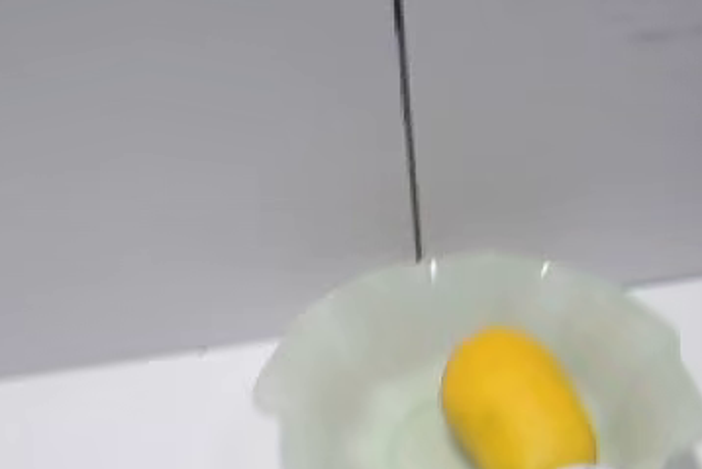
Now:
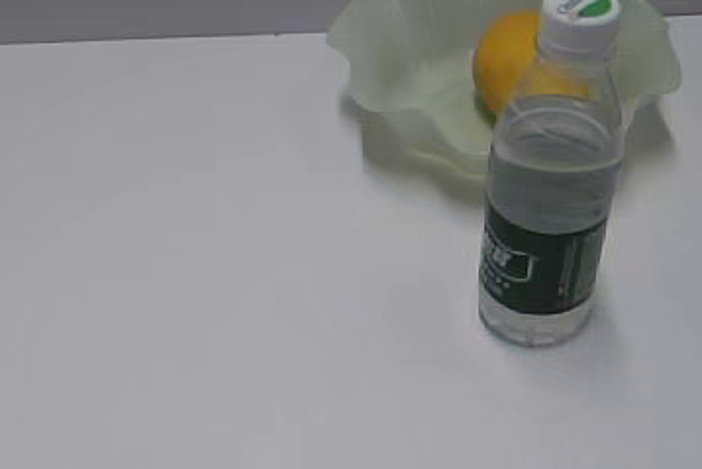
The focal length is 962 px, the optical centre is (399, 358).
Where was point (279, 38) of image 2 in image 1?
[210, 355]
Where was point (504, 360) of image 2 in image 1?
out of view
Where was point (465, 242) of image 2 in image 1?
out of view
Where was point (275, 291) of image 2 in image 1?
out of view
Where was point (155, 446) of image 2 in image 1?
out of view
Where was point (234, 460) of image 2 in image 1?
out of view
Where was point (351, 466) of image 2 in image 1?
out of view
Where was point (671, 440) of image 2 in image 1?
out of view
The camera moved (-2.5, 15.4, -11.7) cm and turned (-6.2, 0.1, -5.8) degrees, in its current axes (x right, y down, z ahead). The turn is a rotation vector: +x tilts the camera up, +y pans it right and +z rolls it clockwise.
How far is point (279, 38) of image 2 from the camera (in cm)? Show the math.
Match in image 1: (210, 355)
Lens distortion: small
Without the rotation = (210, 355) rotated by (6.2, -0.1, 5.8) degrees = (213, 231)
Disparity in y = 231 - 38 = 193 px
Pixels from centre = 231 - 358 = -127 px
Depth = (focal length * move down - pixels from centre * move ahead) / disparity = (962 * 15.4 - (-127) * (-11.7)) / 193 = (14814.8 - 1485.9) / 193 = 13328.9 / 193 = 69.1 cm
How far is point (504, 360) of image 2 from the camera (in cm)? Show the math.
Match in image 1: out of view, so can't triangulate
Estimated depth: about 47.7 cm
